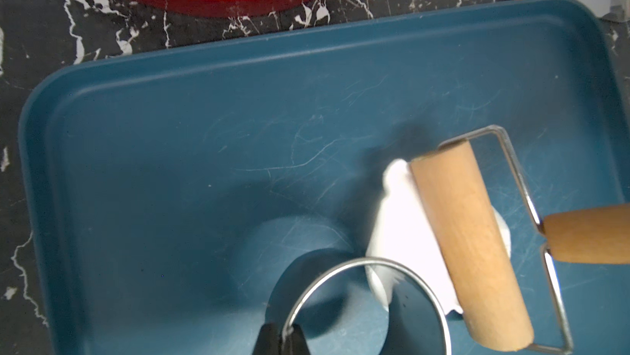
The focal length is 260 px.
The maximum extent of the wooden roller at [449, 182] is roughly 0.102 m.
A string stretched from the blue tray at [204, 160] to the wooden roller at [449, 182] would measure 0.133 m.
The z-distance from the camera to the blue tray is 0.151 m.
